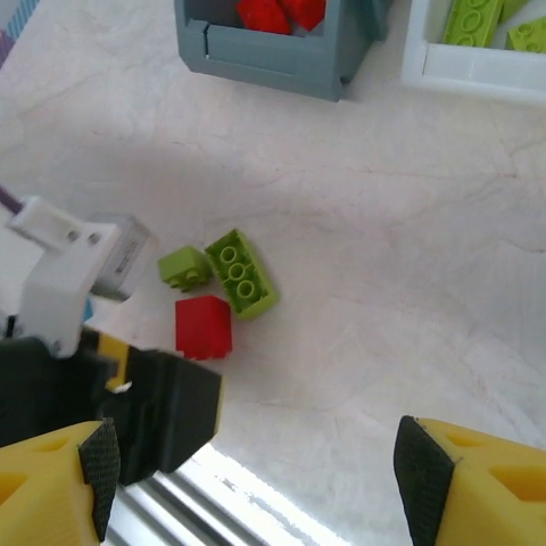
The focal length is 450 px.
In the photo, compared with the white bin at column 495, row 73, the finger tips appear lower.
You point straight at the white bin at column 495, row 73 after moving 6.0in right and 2.5in up.
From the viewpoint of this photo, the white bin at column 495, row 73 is 11.0in away.
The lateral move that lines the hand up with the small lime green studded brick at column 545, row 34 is 7.5in right.
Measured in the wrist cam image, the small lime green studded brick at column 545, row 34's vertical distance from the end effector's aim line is 3.4in up.
